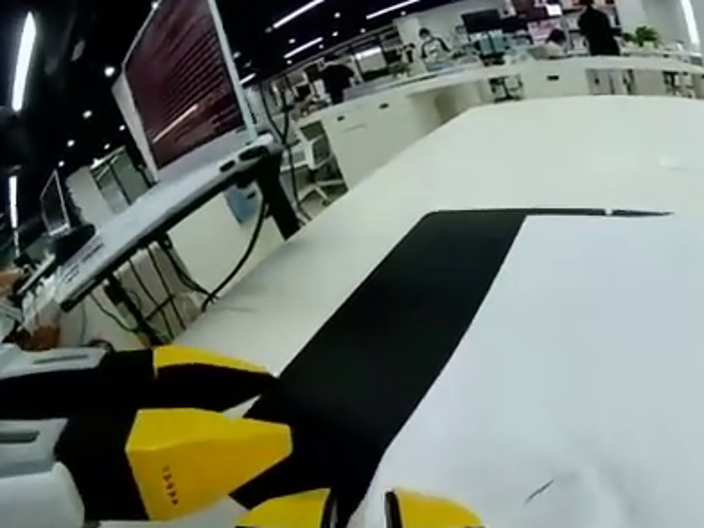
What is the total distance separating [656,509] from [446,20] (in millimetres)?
6678

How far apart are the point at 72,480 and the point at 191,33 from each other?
1.415ft

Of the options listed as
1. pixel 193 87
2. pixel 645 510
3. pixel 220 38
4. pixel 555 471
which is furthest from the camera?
pixel 193 87

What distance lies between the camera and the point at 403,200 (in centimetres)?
46.0

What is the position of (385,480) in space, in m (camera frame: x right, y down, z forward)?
(0.015, 0.094, 0.147)

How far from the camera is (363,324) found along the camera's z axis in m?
0.26

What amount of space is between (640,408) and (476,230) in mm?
221

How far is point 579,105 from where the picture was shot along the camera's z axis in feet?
2.28

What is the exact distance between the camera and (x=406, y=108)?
93.58 inches

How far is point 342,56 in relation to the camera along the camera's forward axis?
5.38m

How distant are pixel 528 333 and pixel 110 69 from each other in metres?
5.47

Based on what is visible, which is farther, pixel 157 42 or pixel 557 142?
pixel 557 142

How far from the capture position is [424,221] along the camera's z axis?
38.1 centimetres

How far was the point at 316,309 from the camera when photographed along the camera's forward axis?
0.997ft

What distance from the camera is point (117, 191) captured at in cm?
485.4

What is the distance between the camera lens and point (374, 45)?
5.37m

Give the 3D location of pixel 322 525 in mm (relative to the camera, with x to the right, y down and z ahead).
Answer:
(-8, 65, 79)

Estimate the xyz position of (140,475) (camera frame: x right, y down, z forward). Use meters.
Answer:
(-0.056, 0.052, 0.076)

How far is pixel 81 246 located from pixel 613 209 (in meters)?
0.67

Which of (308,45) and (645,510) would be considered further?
(308,45)

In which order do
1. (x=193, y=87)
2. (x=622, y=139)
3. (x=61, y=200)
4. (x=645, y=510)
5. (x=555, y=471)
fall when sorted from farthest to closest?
(x=61, y=200), (x=622, y=139), (x=193, y=87), (x=555, y=471), (x=645, y=510)

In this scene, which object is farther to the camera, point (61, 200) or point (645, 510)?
point (61, 200)

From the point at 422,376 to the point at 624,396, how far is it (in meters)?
0.11
